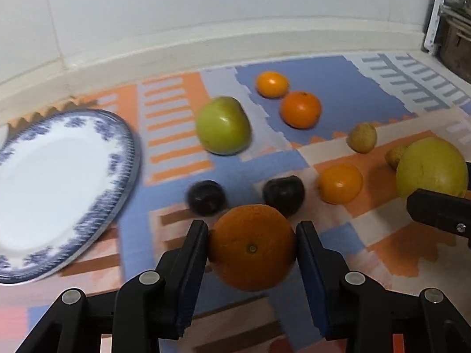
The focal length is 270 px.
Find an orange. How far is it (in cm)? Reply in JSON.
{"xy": [250, 242], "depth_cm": 10.6}
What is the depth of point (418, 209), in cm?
12.9
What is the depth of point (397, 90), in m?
0.35
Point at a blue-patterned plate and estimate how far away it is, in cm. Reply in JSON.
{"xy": [55, 186], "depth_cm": 20.2}
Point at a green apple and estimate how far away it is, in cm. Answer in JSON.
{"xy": [224, 131], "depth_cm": 21.4}
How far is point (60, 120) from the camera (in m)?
0.27
